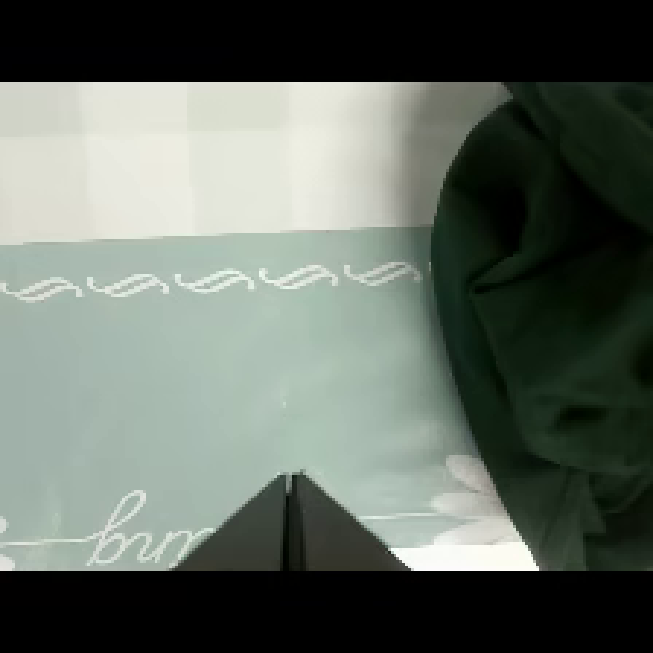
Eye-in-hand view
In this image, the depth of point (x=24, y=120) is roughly 27.2 centimeters.
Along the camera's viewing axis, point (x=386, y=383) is 31.9 centimeters out.
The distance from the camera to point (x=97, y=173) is 28.0 centimeters.
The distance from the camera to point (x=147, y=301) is 29.8 centimeters.
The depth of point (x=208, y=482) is 32.5 centimeters.
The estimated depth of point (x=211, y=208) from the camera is 28.9 centimeters.
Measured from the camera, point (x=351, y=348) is 31.3 centimeters away.
